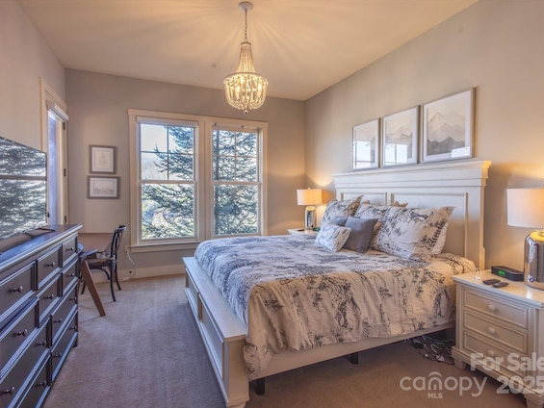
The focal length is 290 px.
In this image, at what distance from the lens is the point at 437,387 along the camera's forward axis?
1.96 meters

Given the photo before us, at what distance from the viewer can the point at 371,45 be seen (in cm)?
333

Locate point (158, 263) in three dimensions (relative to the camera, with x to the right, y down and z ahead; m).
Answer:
(-1.70, 0.88, 4.31)

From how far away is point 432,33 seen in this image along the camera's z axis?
2.98 m

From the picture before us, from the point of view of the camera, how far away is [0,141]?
145 centimetres

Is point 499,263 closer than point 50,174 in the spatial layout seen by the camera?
Yes

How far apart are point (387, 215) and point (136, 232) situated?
3.34 metres

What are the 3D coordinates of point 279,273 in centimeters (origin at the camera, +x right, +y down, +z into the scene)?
(5, 46, 195)

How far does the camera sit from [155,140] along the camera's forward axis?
4316 mm

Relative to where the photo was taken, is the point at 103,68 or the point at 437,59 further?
the point at 103,68

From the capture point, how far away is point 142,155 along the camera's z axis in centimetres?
425

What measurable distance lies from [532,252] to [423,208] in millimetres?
905

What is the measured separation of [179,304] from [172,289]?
1.84 ft

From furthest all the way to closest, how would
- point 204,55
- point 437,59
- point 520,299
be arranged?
point 204,55 > point 437,59 > point 520,299

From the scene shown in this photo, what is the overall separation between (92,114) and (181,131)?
119cm

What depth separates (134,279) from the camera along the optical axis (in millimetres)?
4109

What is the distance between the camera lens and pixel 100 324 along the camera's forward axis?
273 cm

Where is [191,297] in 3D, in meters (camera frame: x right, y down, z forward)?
(-0.83, 0.96, 2.96)

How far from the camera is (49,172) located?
317 cm

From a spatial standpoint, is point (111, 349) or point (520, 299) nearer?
point (520, 299)

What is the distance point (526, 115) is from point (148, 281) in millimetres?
4402

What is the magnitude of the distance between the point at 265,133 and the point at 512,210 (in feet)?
12.0

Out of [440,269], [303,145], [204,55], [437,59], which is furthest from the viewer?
[303,145]
